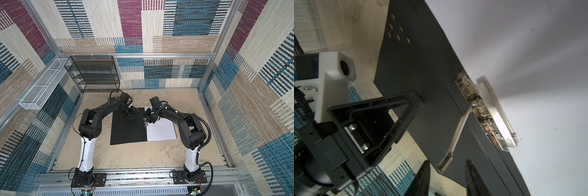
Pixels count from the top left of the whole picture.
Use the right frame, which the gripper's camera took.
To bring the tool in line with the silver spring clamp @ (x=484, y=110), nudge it right.
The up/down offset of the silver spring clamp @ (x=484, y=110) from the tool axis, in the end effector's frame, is 2.5 cm up.
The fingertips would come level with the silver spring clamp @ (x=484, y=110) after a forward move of 4.3 cm.
